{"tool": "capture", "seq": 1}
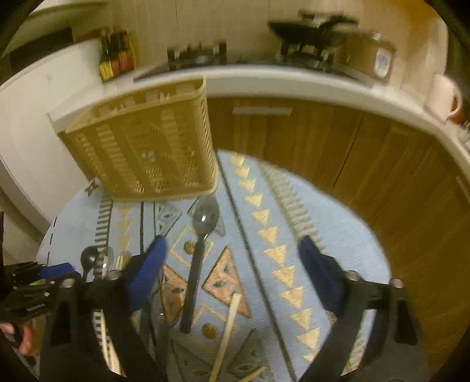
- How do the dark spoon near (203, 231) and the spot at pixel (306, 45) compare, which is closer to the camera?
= dark spoon near (203, 231)
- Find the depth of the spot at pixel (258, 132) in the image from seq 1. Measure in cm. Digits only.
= 46
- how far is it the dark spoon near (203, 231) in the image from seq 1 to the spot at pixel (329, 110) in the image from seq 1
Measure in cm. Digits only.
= 43
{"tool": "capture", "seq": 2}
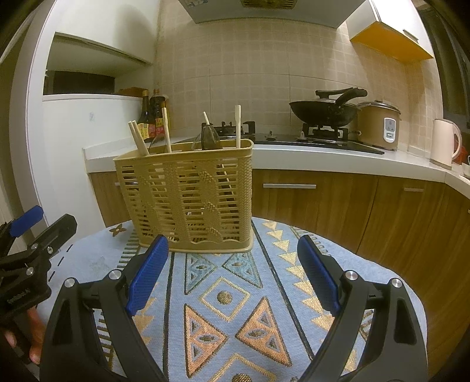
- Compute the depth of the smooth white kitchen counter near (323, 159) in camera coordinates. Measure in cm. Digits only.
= 42
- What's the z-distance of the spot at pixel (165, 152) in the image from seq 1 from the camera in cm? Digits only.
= 19
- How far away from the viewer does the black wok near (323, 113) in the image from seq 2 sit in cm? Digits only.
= 58
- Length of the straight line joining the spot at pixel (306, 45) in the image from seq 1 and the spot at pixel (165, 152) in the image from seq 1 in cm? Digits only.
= 64
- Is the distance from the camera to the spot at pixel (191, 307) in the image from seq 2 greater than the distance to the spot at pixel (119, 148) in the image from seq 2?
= No
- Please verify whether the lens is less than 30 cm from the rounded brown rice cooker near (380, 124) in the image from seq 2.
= No
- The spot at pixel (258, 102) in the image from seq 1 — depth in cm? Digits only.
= 39
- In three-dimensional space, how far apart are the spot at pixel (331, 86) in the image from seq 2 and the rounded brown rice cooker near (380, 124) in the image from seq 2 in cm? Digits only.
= 37
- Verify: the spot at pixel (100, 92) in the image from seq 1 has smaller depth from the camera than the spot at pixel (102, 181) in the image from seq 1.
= No
